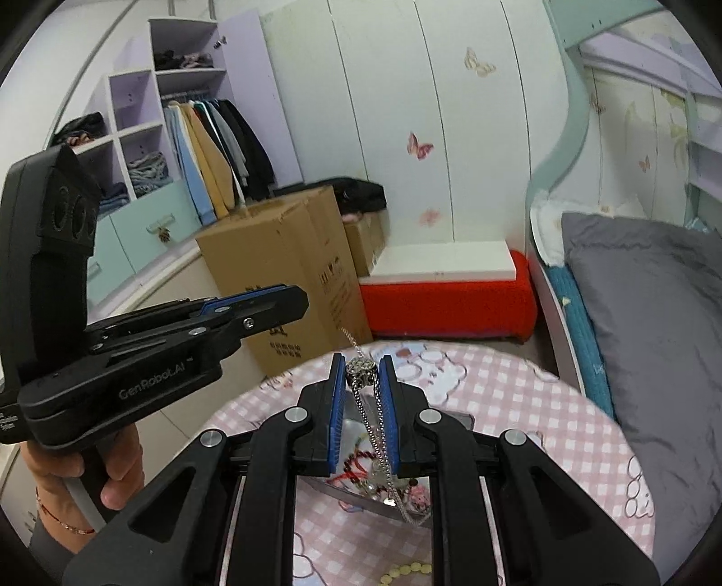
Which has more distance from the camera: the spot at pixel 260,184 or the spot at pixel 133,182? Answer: The spot at pixel 260,184.
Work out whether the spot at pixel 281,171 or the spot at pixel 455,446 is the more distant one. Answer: The spot at pixel 281,171.
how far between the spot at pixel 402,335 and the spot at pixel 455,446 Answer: 125.0 cm.
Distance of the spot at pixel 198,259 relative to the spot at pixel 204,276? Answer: 6.6 cm.
